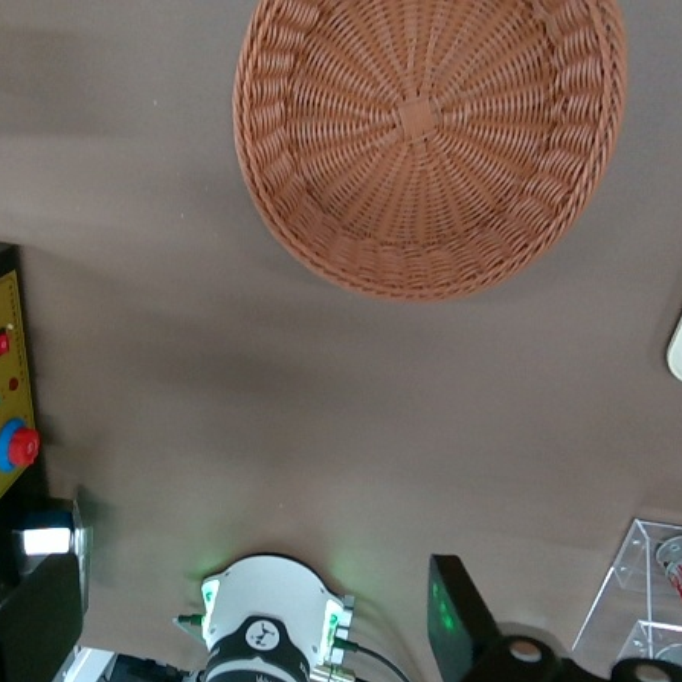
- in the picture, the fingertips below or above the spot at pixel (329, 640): above
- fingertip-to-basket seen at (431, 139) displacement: 0.12 m to the right / 0.19 m up / 0.37 m forward
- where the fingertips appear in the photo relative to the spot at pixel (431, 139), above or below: below
